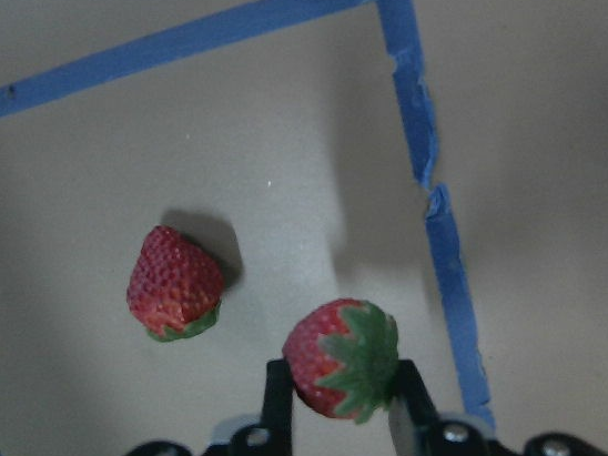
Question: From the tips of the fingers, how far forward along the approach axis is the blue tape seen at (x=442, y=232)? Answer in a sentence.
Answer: The approach-axis offset between the TCP and the blue tape seen at (x=442, y=232) is 1.2 cm.

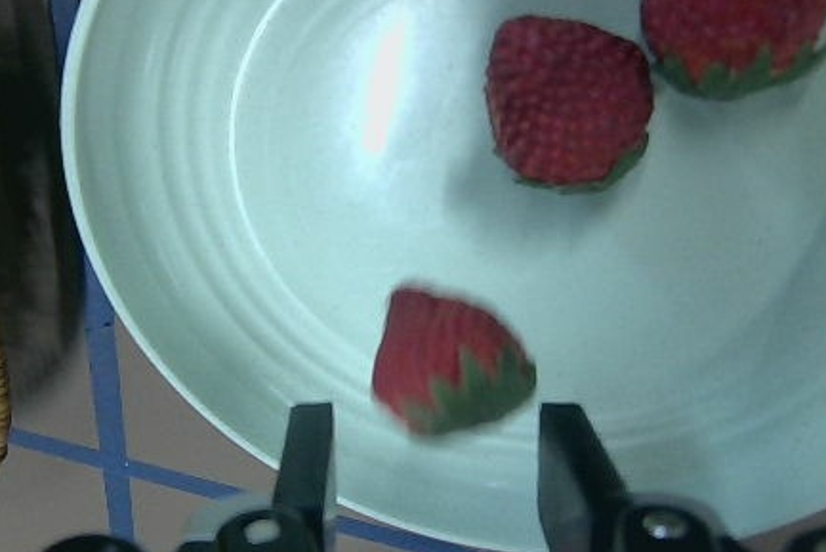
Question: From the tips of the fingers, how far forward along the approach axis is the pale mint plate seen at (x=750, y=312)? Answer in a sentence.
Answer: The approach-axis offset between the TCP and the pale mint plate is 4.6 cm.

